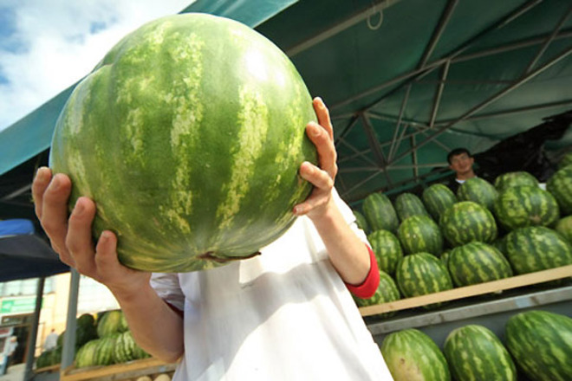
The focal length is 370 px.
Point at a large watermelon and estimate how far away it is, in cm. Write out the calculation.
Pixel: (188, 144)
Edges: (120, 261), (256, 32)
Size in pixels = √((256 - 120)² + (261 - 32)²) = 266 px
Actual size ≈ 35.0 cm
Depth = focal length × actual size / size in pixels = 370 × 35.0 / 266 = 48.7 cm
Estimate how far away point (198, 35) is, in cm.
51.7
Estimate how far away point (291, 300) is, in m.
0.688
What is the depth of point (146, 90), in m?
0.474
